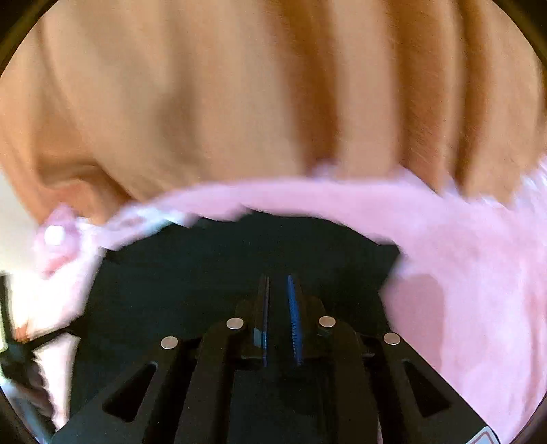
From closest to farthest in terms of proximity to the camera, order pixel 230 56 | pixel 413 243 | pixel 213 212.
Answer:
1. pixel 230 56
2. pixel 413 243
3. pixel 213 212

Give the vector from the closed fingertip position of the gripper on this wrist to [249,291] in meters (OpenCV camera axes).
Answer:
(-0.028, 0.027, 0.067)

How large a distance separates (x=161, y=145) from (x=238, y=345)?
250mm

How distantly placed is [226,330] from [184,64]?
8.66 inches

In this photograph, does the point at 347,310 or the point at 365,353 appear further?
the point at 347,310

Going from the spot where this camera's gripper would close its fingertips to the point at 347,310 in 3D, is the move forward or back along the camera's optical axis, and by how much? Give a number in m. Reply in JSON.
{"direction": "forward", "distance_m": 0.037}

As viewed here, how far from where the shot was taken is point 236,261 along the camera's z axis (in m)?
0.23

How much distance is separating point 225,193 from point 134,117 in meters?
0.17

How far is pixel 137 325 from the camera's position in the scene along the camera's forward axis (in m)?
0.18

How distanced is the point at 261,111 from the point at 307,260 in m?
0.17

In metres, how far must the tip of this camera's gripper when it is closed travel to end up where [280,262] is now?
0.09

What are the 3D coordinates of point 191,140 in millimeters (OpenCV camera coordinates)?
(-103, -103, 222)

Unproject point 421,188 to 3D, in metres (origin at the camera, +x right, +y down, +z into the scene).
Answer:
(0.202, -0.054, 0.239)

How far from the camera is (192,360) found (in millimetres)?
63

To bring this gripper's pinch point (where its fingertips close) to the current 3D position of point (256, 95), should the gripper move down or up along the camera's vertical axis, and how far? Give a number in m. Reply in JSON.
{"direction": "up", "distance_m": 0.169}

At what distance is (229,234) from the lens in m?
0.26

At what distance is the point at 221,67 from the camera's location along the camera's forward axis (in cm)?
14.9

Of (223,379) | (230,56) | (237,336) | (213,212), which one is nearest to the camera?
(223,379)

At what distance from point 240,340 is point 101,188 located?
1.190 feet

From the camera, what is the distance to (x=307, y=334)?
71 millimetres

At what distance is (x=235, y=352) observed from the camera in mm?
64

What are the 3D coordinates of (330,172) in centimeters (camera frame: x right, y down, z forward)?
(7.7, -7.8, 28.7)

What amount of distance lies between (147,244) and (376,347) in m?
0.31

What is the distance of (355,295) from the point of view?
176mm

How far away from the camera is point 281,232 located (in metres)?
0.24

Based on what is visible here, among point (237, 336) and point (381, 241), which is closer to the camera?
point (237, 336)
